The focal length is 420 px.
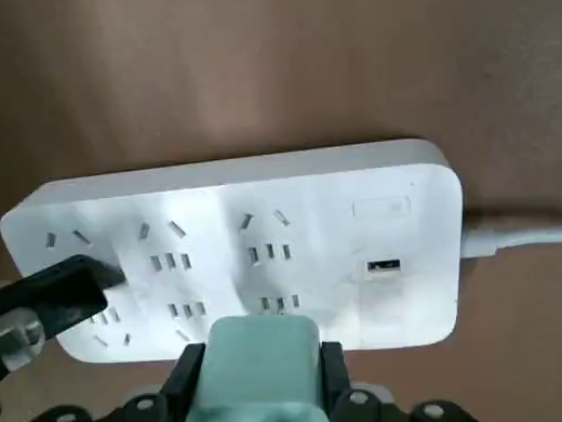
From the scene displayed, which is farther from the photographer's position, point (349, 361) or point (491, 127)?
point (349, 361)

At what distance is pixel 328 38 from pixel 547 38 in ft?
0.26

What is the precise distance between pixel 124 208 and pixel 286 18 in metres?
0.09

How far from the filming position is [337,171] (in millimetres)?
149

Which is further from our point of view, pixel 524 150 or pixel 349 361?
pixel 349 361

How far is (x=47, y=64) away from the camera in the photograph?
0.16m

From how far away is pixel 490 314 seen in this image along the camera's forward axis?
0.21 metres

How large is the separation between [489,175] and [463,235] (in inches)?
1.12

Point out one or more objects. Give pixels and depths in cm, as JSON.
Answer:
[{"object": "phone charger", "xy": [261, 383], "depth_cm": 12.5}, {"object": "power strip", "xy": [320, 238], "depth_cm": 16.0}, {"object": "USB port", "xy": [383, 266], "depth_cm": 16.4}]

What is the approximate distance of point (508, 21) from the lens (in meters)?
0.15

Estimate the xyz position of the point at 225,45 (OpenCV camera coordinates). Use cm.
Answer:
(-2.1, -6.1, 15.6)

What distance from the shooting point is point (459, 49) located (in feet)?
0.50

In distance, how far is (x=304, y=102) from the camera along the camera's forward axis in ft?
0.54

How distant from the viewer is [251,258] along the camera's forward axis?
0.17 meters

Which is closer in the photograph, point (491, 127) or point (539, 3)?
point (539, 3)

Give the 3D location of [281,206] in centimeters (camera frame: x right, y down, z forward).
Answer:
(0.0, -0.2, 15.5)

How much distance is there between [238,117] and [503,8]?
10.4 cm

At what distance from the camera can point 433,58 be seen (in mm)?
154
